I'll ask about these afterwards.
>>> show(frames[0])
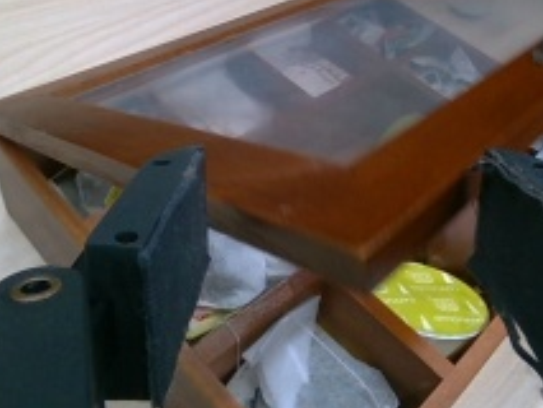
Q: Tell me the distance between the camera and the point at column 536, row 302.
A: 81 mm
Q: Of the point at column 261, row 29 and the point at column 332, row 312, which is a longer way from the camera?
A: the point at column 261, row 29
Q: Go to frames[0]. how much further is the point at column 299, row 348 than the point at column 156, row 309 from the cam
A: 124 mm
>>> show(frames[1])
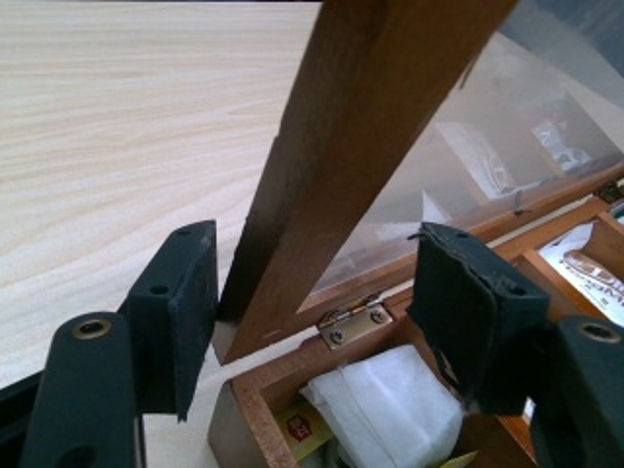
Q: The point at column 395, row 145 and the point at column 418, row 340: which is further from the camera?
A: the point at column 418, row 340
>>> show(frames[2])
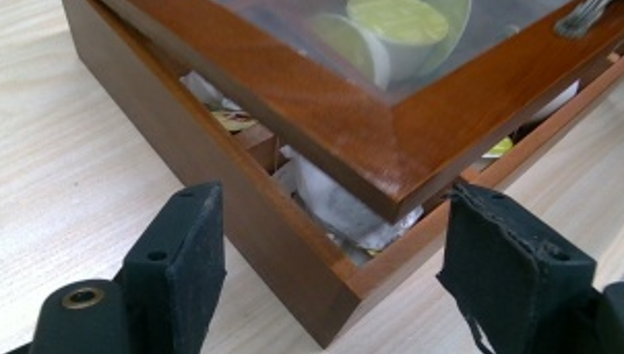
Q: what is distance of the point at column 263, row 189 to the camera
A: 141 mm
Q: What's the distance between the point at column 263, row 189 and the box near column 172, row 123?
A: 55 mm
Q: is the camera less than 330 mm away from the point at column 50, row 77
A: yes
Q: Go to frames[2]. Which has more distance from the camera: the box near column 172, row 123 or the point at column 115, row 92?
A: the point at column 115, row 92
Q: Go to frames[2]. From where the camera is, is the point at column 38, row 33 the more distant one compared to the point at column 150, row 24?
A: yes
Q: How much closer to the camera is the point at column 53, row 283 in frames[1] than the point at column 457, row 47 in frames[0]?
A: 54 mm
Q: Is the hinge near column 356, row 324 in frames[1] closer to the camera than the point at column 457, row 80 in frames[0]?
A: yes
